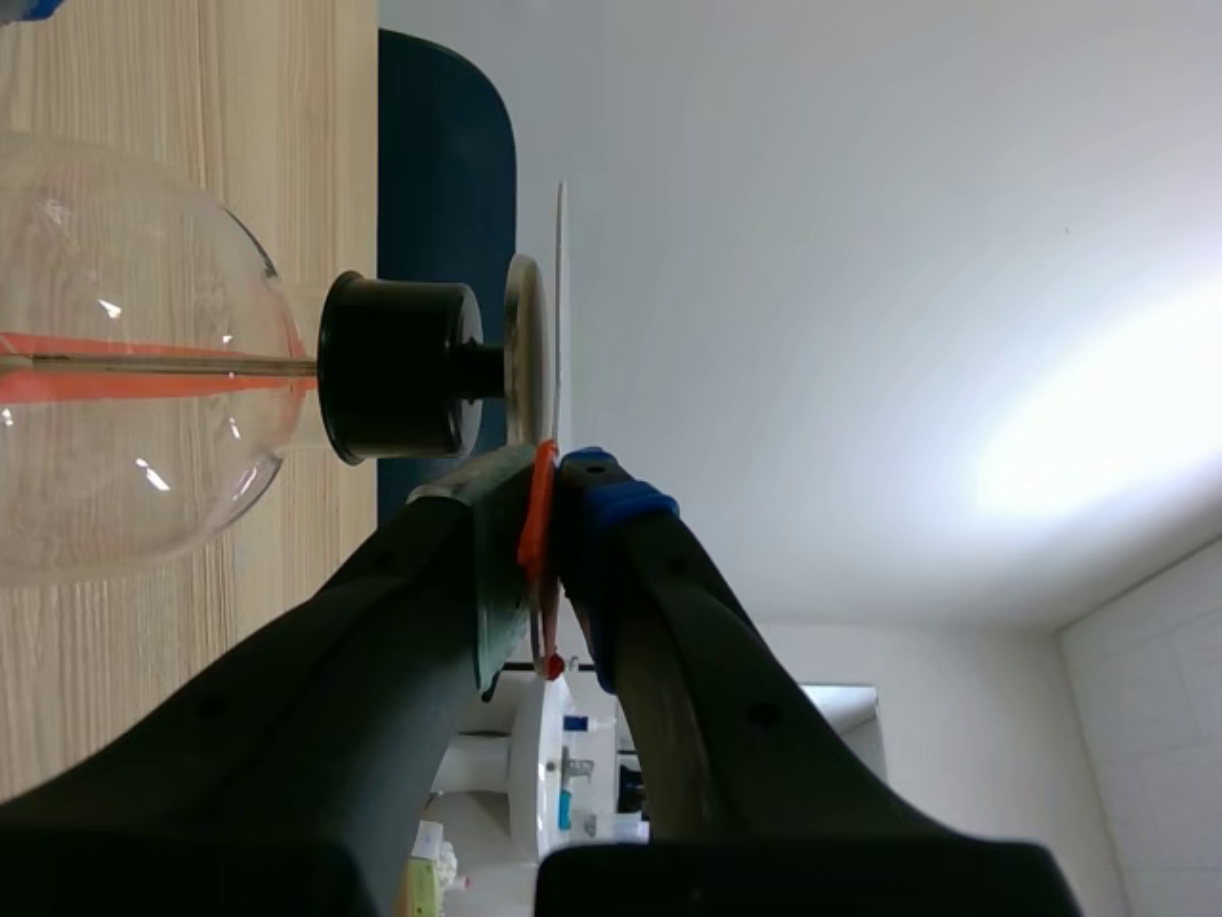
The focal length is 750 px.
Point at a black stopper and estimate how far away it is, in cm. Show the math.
Pixel: (409, 367)
Edges: (317, 367), (503, 367)
Size in the image = 503 - 317 = 186 px
Physical size: about 3.4 cm
Depth = focal length * physical size / size in the image = 750 * 3.4 / 186 = 13.7 cm
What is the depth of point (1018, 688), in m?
2.410
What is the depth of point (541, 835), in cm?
202.8
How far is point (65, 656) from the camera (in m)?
0.227
